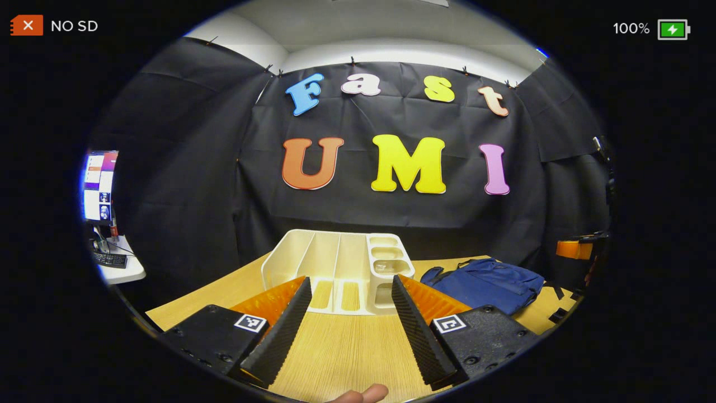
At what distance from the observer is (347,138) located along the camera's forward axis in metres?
0.83

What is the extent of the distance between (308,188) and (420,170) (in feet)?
1.73

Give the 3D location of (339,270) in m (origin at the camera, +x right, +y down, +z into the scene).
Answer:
(-0.052, 0.243, 0.537)

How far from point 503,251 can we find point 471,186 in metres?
0.44

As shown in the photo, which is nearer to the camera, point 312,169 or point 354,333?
point 354,333

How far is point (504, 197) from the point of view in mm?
681

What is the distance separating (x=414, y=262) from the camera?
2.342 feet

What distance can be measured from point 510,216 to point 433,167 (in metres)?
0.52

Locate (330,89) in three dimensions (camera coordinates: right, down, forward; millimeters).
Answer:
(-152, -782, 864)

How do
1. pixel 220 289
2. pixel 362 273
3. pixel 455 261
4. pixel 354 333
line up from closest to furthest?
pixel 354 333 < pixel 220 289 < pixel 362 273 < pixel 455 261

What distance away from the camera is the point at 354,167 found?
0.81m

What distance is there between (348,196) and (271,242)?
0.47 m

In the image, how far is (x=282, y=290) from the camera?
11.4 cm

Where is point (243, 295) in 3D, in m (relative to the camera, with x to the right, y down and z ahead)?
(-0.310, 0.284, 0.358)

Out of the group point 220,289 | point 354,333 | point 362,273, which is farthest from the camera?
point 362,273

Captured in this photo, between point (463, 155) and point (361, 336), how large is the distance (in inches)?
36.38

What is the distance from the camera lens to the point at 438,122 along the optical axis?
2.604 feet

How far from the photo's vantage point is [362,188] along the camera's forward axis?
2.645 feet

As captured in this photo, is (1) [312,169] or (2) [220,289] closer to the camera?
(2) [220,289]

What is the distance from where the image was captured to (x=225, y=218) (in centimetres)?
73.5

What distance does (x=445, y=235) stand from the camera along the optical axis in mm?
765

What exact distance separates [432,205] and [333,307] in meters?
0.64
